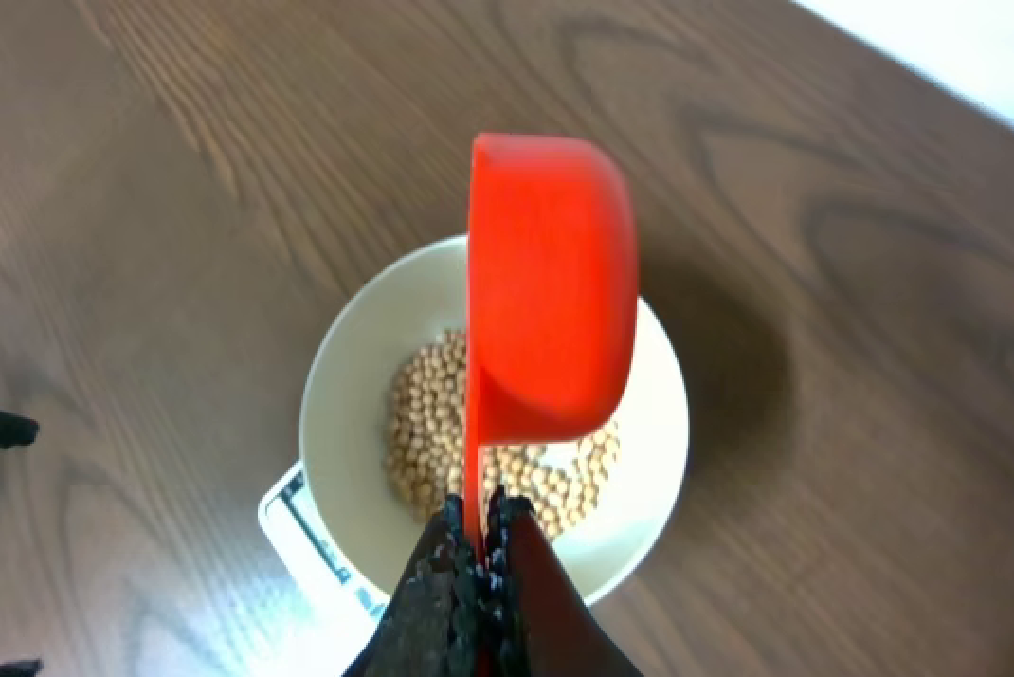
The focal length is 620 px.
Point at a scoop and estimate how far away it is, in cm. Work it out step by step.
Position in the image: (552, 268)
Edge pixels: (468, 345), (631, 348)
Size in the image = √((631 − 468)² + (348 − 345)²) = 163 px
True size ≈ 2.6 cm
Depth = focal length × true size / size in the image = 620 × 2.6 / 163 = 9.9 cm
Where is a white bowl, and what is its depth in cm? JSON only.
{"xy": [408, 304], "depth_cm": 30.6}
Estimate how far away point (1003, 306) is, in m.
0.31
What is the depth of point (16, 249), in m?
0.50
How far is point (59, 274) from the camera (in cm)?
48.2
